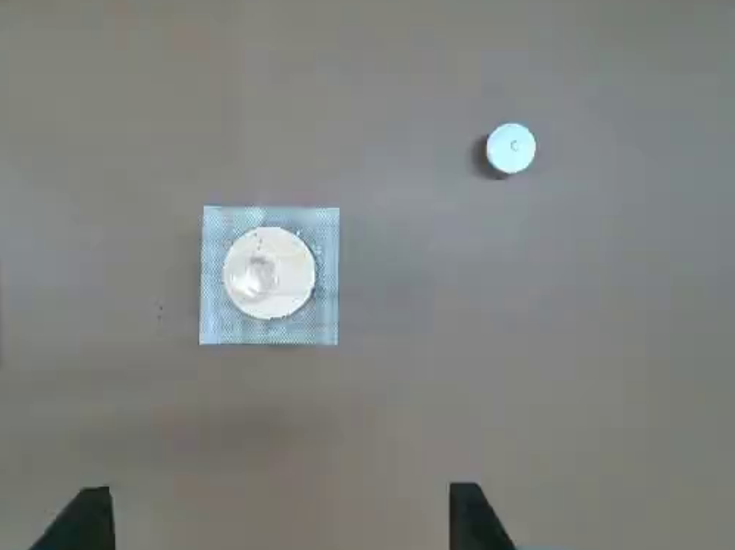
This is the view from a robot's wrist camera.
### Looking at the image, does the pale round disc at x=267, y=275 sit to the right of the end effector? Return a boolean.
false

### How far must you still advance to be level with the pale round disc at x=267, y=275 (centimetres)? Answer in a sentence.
Measured along the approach axis, the fingertips are short of the pale round disc at x=267, y=275 by 36.1 centimetres.

